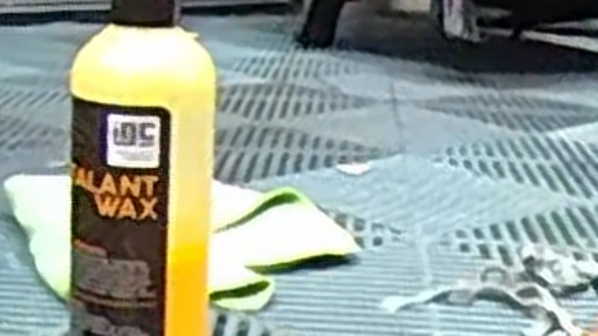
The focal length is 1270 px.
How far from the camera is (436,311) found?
732 mm

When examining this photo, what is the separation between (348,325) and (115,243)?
19.6 cm

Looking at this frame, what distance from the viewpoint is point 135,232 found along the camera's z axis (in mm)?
553

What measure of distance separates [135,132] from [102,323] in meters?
0.089

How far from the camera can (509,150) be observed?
117.4cm

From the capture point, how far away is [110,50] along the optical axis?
1.850 ft

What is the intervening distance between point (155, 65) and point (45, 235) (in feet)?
0.827

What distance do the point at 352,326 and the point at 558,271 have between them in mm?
157

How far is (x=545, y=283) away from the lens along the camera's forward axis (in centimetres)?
77.3

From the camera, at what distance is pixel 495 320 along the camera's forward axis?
2.368ft

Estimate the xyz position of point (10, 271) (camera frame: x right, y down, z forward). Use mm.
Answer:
(-177, 64, 783)

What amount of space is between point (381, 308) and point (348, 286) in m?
0.041

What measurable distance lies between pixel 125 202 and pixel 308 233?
296mm

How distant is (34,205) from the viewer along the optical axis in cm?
82.7

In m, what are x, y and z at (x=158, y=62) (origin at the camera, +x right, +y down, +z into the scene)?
(-0.061, -0.046, 0.554)

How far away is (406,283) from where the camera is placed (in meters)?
0.777

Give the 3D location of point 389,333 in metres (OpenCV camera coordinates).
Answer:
(0.050, 0.091, 0.702)

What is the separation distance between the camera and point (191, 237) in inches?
22.58
